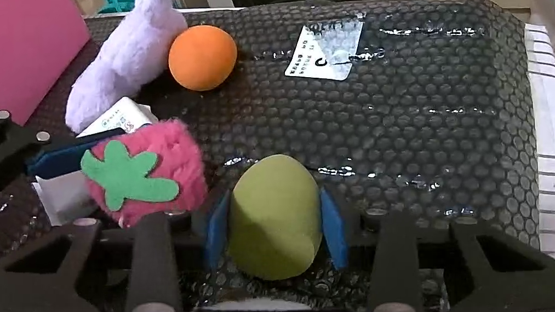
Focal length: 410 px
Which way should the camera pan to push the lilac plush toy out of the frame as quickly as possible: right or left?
right
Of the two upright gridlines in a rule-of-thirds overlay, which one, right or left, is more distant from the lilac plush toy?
right
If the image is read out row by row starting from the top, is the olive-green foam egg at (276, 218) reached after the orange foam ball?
yes
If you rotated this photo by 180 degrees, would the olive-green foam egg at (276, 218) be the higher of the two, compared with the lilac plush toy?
yes
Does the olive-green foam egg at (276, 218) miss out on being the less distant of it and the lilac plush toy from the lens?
no
